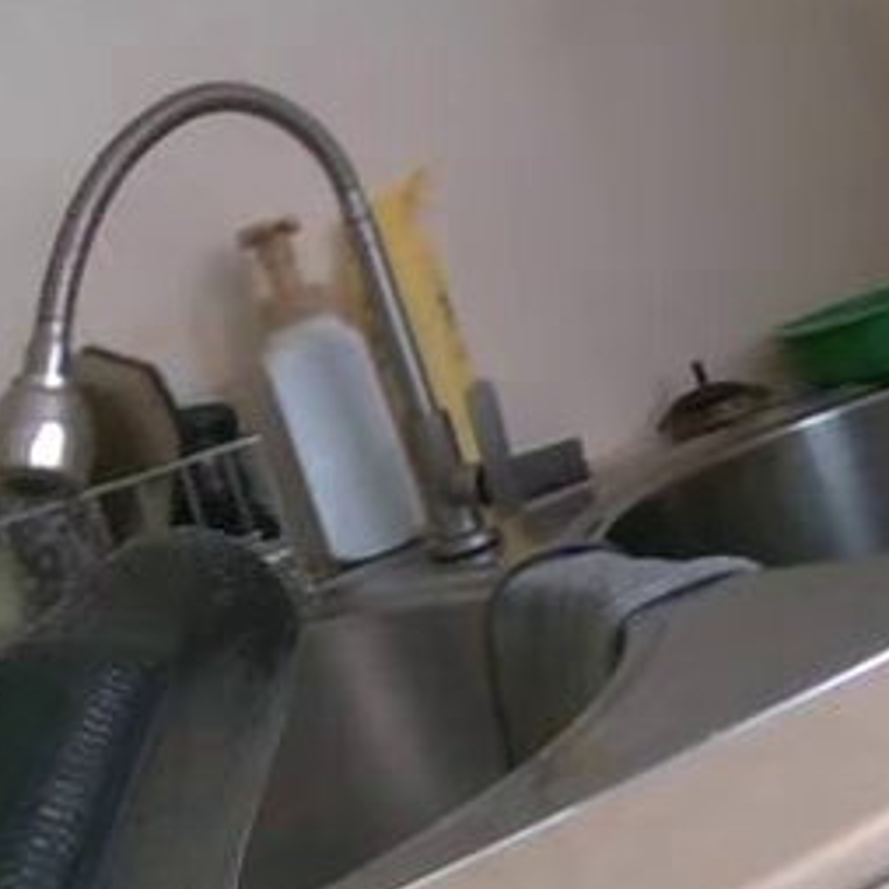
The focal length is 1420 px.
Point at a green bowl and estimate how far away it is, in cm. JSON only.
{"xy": [883, 334], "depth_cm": 83.4}
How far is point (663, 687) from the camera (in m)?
0.411
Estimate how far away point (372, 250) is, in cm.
71.5
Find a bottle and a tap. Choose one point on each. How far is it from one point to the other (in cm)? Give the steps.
Bottle: at (323, 376), depth ≈ 75.7 cm
Tap: at (43, 428), depth ≈ 52.6 cm
Offset in the image plane ≈ 7.1 cm
Depth offset = 75.7 - 52.6 = 23.1 cm
Distance = sqrt(offset in the image plane^2 + depth offset^2) = sqrt(7.1^2 + 23.1^2) = 24.2 cm
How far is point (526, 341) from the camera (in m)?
0.864
